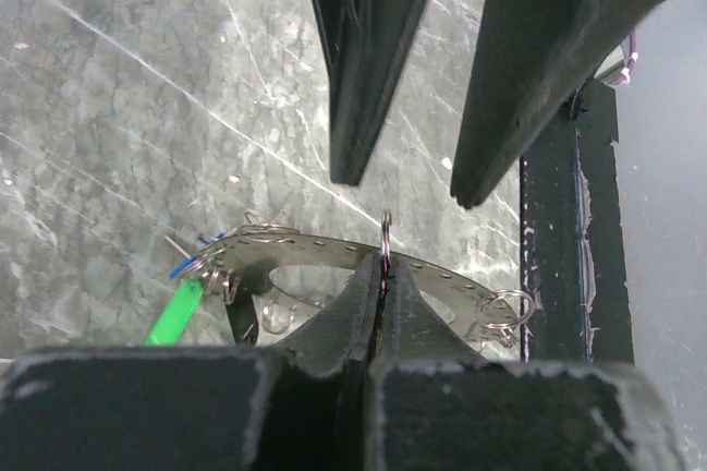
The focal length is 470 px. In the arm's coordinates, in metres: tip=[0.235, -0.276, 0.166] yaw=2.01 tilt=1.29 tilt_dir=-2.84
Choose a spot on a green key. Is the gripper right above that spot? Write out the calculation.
Green key: at (183, 304)
Spot straight below the gripper: (285, 325)
Offset right in the image ≈ -0.057 m
Offset up in the image ≈ 0.005 m
Image right, in the arm's axes = (cos(yaw), sin(yaw)) = (cos(2.01), sin(2.01)) = (-0.425, 0.905)
Image up, in the arm's axes = (-sin(yaw), cos(yaw)) = (-0.905, -0.425)
Move = offset right × image right + offset up × image up = -0.057 × (-0.425, 0.905) + 0.005 × (-0.905, -0.425) = (0.020, -0.054) m
Target = tip + move = (0.235, -0.276) + (0.020, -0.054) = (0.255, -0.330) m
Distance to move = √(0.020² + (-0.054)²) = 0.058 m
Lined up (within 0.02 m)? 0.058 ≥ 0.02, so no
